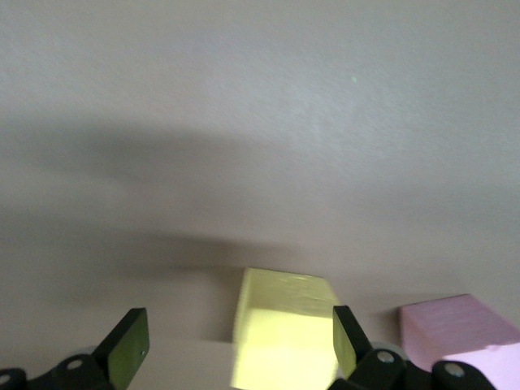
Question: left or right to line up w/ the loose yellow block at (x=285, y=324)?
Answer: right

Question: How much farther forward along the gripper's pointing direction is the loose yellow block at (x=285, y=324) than the fingertips, in centimetres? Roughly is fine. Number only.
Answer: 2

